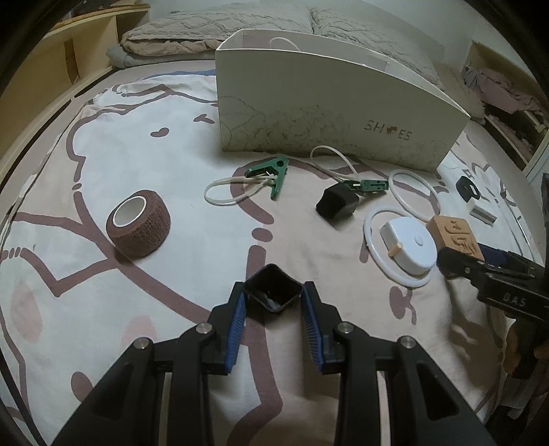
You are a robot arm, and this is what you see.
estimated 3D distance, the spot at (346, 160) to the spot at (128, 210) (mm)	184
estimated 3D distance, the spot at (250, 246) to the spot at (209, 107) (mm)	240
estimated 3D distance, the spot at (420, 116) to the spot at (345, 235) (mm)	168
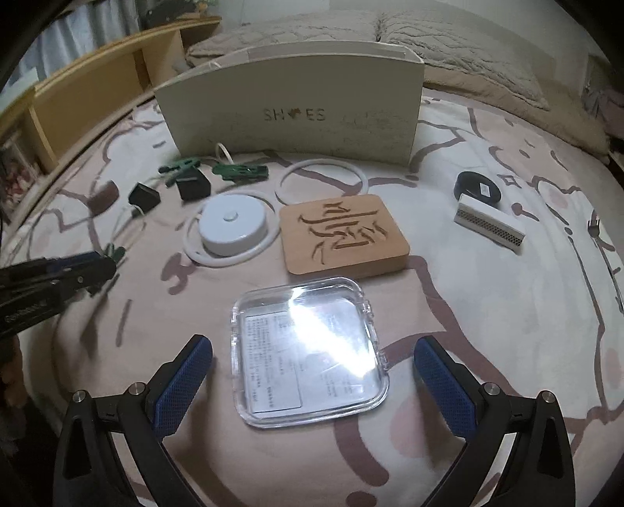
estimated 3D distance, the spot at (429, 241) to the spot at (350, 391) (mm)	115
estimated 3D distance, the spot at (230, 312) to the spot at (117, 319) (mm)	94
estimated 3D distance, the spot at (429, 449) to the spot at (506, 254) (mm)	153
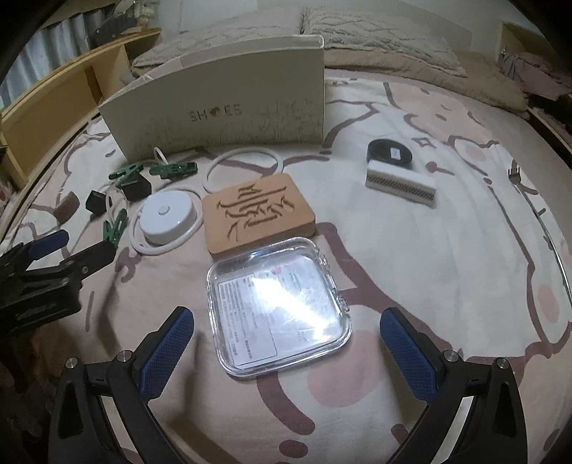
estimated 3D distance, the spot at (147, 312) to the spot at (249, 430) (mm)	99
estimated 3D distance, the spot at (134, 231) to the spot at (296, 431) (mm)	198
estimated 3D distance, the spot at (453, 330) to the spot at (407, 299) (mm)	40
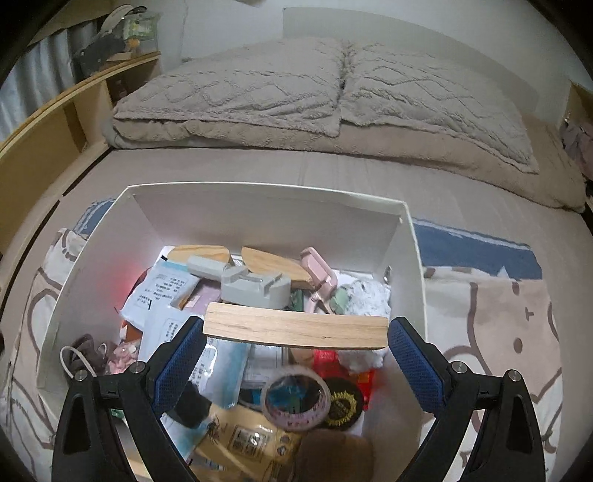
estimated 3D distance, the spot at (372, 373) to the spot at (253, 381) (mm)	104
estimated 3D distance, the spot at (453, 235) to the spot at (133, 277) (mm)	484
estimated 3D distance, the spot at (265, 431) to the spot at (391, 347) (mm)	101
